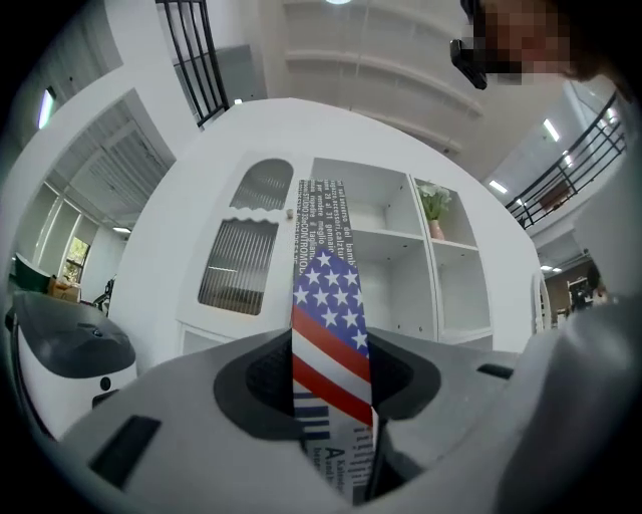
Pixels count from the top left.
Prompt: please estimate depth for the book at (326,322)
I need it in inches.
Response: Roughly 3.5 in.

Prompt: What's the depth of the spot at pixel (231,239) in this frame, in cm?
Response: Roughly 37.5 cm.

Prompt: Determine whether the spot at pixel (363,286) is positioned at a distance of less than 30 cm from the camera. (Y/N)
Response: N.

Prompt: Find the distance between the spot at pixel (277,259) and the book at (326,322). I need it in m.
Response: Roughly 0.291 m.

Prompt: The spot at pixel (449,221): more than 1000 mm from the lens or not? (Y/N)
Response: N.

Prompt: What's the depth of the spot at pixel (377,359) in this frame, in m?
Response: Roughly 0.077 m.

